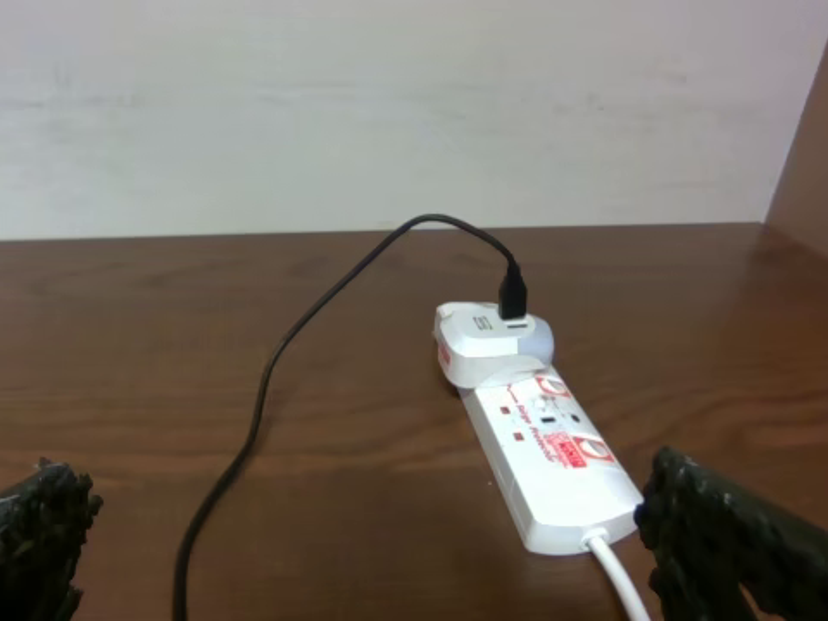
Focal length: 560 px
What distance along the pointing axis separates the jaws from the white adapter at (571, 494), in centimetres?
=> 14.3 centimeters
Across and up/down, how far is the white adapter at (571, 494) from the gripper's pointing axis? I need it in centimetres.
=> right 10.9 centimeters and down 12.8 centimeters
